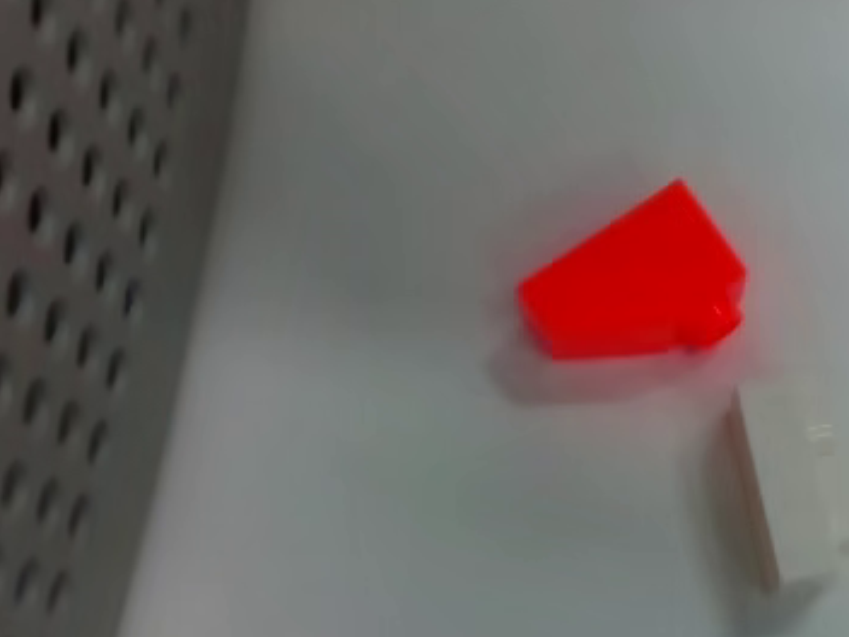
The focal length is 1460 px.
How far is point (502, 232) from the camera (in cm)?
24.4
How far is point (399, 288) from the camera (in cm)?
24.3
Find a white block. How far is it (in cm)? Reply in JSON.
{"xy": [792, 488], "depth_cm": 22.1}
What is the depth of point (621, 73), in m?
0.250
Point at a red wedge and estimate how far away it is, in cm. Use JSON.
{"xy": [635, 276], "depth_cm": 22.8}
